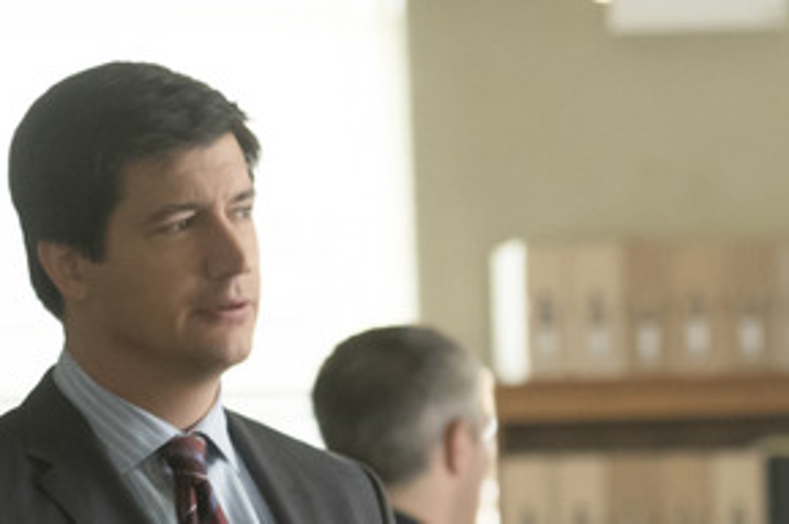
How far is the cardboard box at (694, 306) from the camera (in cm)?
1495.2
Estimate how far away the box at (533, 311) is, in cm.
1487.7
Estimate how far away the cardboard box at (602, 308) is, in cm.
1570.2
